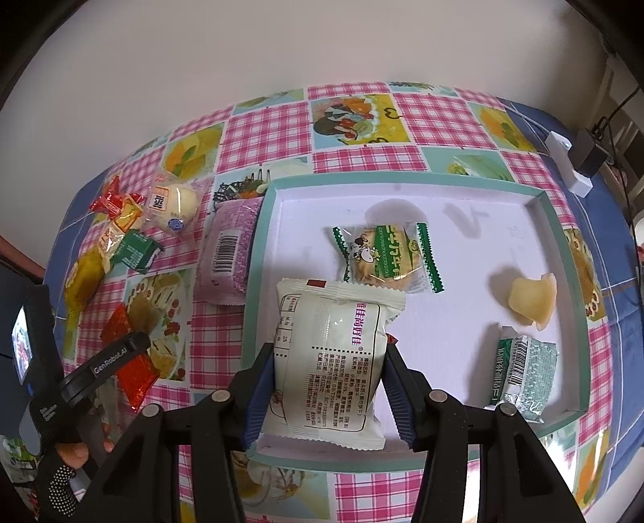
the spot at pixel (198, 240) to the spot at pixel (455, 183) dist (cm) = 26
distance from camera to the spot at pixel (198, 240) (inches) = 9
